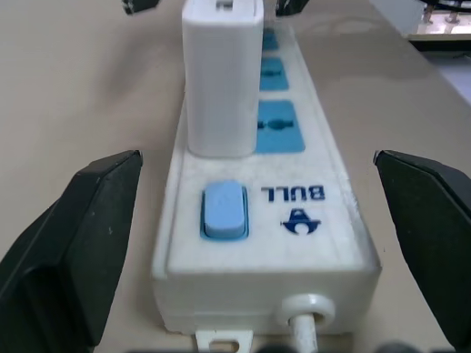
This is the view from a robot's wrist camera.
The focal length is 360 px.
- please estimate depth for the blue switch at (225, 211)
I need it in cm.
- 10.6 centimeters
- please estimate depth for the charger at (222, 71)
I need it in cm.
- 11.0 centimeters
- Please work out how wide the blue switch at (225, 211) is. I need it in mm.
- 13 millimeters
